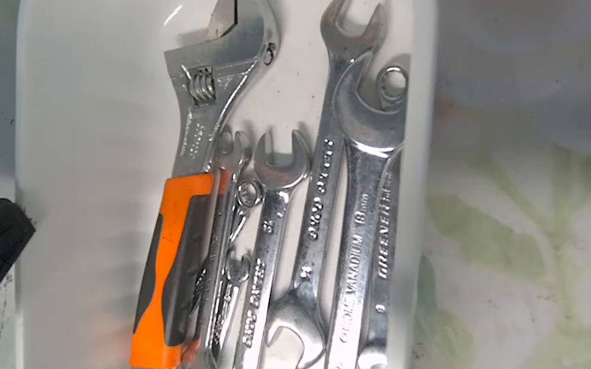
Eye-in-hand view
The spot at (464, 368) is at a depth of 18.1 centimeters.
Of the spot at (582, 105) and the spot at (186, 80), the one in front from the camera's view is the spot at (582, 105).
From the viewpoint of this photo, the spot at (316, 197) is 19.4 centimeters away.
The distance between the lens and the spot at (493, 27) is 16.5 centimeters.
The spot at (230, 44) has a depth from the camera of 20.7 centimeters.
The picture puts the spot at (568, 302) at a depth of 16.3 centimeters.
